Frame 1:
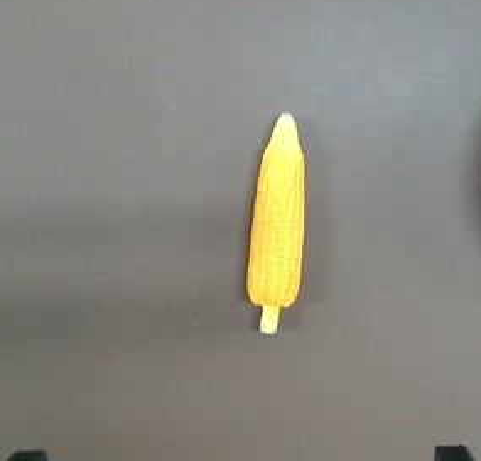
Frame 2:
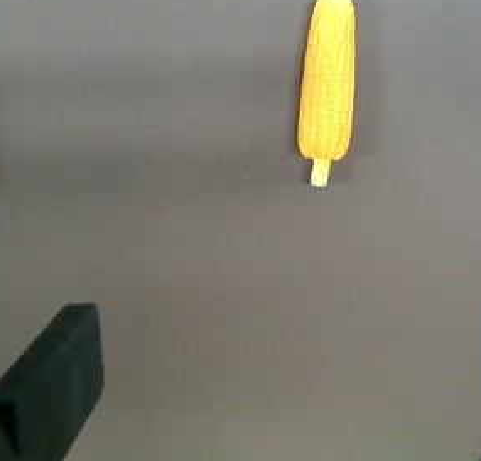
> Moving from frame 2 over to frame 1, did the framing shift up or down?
up
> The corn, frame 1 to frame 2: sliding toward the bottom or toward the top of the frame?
toward the top
